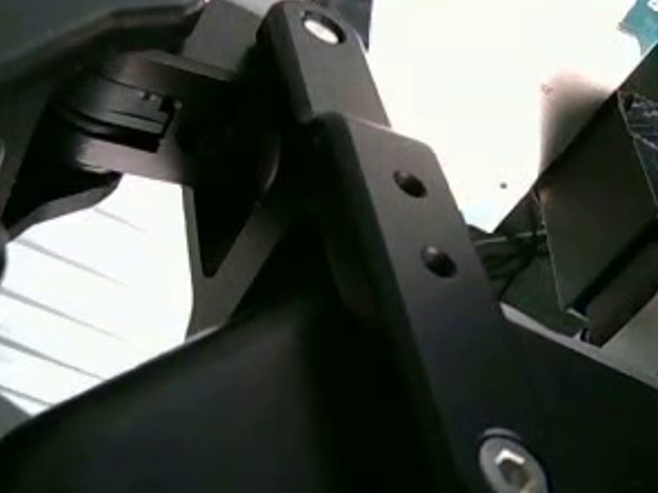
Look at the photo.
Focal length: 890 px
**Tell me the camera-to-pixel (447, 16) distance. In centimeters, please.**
14.7 centimeters.

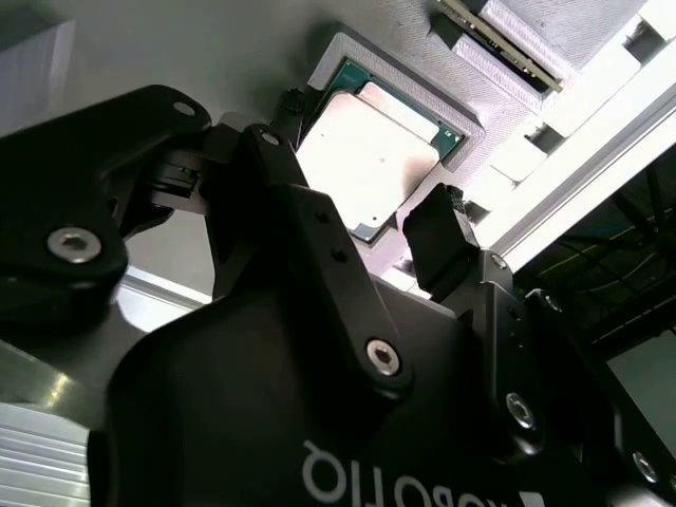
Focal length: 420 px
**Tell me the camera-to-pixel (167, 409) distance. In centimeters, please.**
5.5 centimeters.

